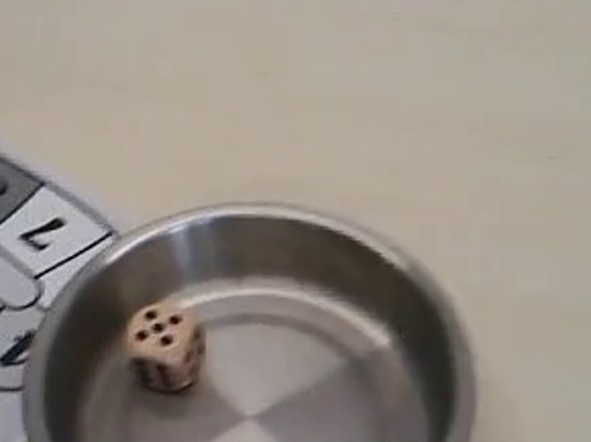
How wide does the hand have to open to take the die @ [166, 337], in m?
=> 0.035
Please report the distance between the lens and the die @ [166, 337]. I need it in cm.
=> 43.2
